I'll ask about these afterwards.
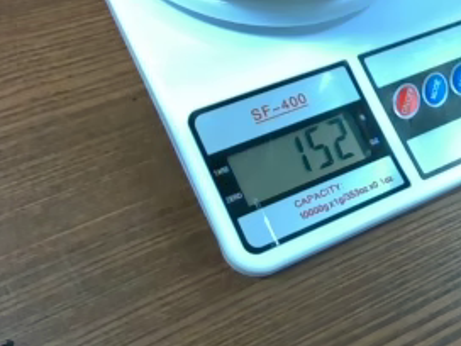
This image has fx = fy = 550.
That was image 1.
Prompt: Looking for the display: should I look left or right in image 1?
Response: Right

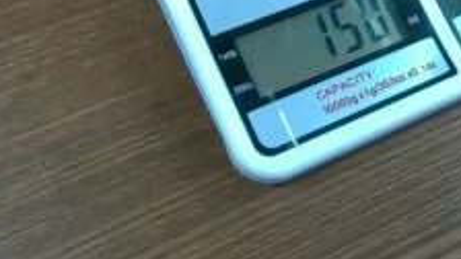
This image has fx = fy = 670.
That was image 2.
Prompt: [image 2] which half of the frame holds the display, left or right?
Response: Right

